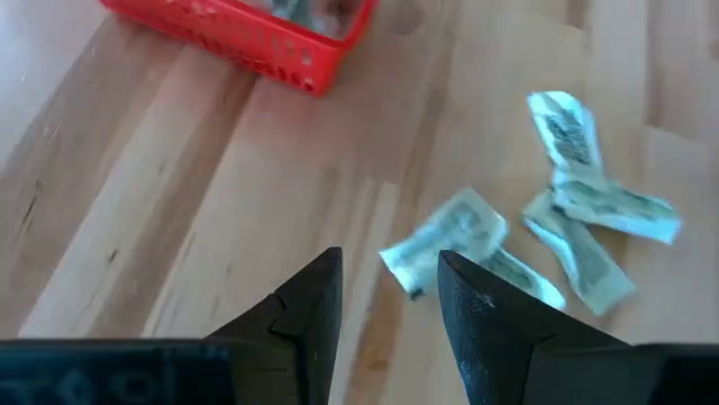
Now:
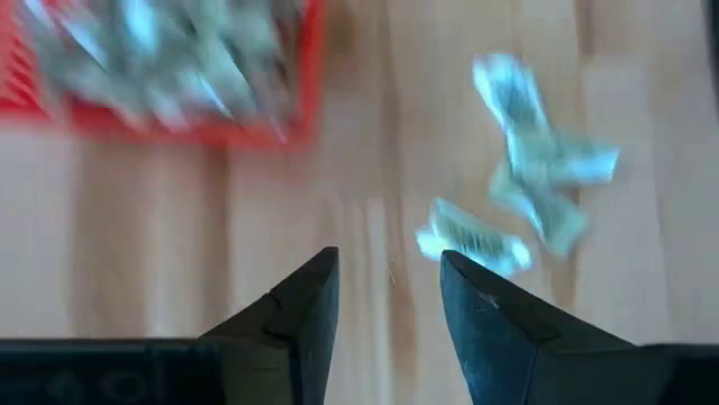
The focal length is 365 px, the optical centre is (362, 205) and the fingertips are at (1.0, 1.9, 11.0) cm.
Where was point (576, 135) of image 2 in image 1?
[633, 190]
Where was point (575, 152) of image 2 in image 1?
[628, 208]
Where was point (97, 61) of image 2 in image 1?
out of view
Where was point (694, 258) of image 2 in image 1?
out of view
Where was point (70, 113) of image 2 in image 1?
out of view
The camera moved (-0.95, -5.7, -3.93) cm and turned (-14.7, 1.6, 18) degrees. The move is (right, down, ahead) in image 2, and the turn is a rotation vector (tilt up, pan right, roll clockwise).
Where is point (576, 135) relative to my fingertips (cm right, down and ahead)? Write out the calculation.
Same point in image 1: (633, 190)
Lens distortion: small
Corrected for the turn = (633, 190) rotated by (14.7, -1.6, -18) degrees = (603, 8)
Disparity in y = 8 - 135 = -127 px
Pixels from centre = 8 - 205 = -197 px
Depth = (focal length * move down - pixels from centre * move ahead) / disparity = (365 * (-5.7) - (-197) * (-3.93)) / (-127) = (-2080.5 - 774.21) / (-127) = -2854.71 / (-127) = 22.5 cm
Right of the camera ~ 13.4 cm
Down from the camera ~ -4.3 cm
From the fingertips = (right, down, depth) - fingertips = (13.4, -4.3, 22.5) - (1.0, 1.9, 11.0) = (12.4, -6.2, 11.5) cm
Between the fingers? no
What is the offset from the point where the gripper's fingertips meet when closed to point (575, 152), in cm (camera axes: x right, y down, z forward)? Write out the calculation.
Same point in image 1: (628, 208)
Lens distortion: small
Corrected for the turn = (628, 208) rotated by (14.7, -1.6, -18) degrees = (601, 29)
Disparity in y = 29 - 152 = -123 px
Pixels from centre = 29 - 205 = -176 px
Depth = (focal length * move down - pixels from centre * move ahead) / disparity = (365 * (-5.7) - (-176) * (-3.93)) / (-123) = (-2080.5 - 691.68) / (-123) = -2772.18 / (-123) = 22.5 cm
Right of the camera ~ 13.3 cm
Down from the camera ~ -3.3 cm
From the fingertips = (right, down, depth) - fingertips = (13.3, -3.3, 22.5) - (1.0, 1.9, 11.0) = (12.3, -5.2, 11.5) cm
Between the fingers? no
